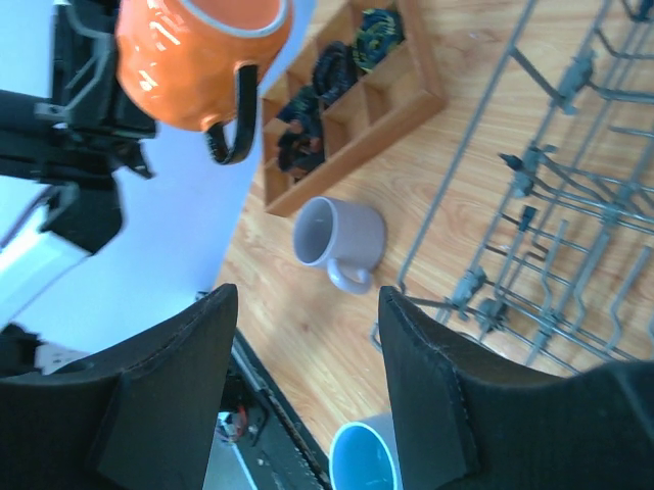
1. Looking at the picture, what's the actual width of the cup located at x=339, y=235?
12.4 cm
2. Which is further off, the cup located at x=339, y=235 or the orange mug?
The cup
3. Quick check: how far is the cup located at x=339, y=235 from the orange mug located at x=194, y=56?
30.9 cm
